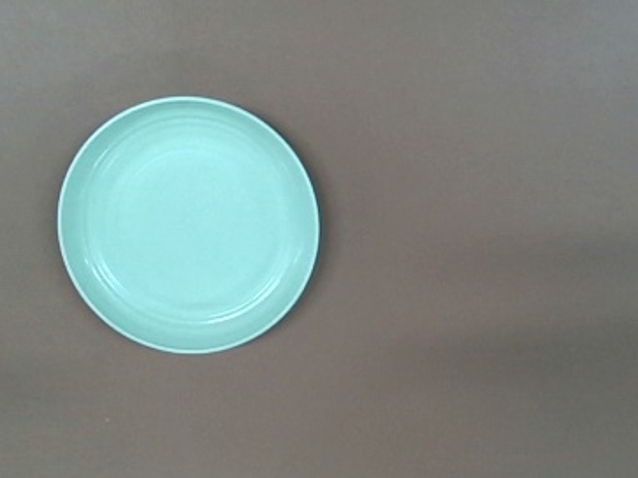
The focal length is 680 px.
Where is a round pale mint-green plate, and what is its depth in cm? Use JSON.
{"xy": [188, 210], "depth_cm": 53.3}
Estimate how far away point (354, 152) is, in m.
0.527
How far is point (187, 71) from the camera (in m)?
0.515
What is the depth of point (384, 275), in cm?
54.9
